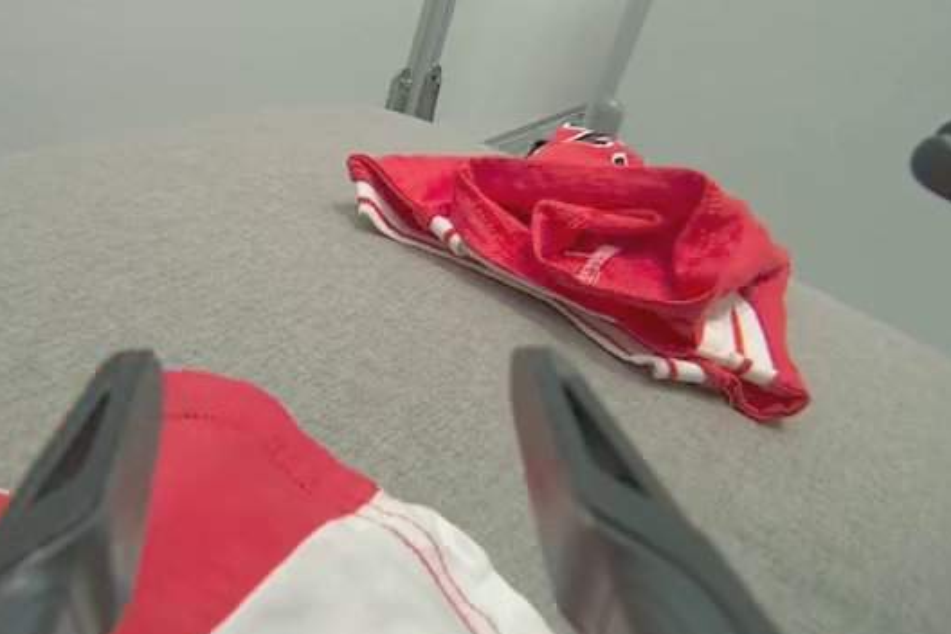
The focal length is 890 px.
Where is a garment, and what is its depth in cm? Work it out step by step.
Pixel: (607, 233)
Endpoints: (562, 310), (640, 161)
Size in the image = √((640 − 562)² + (310 − 161)²) = 168 px
Physical size ≈ 6.6 cm
Distance = focal length × physical size ÷ size in the image = 890 × 6.6 ÷ 168 = 35.0 cm
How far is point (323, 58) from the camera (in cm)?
106.2
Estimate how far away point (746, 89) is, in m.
1.123
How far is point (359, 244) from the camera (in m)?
0.375
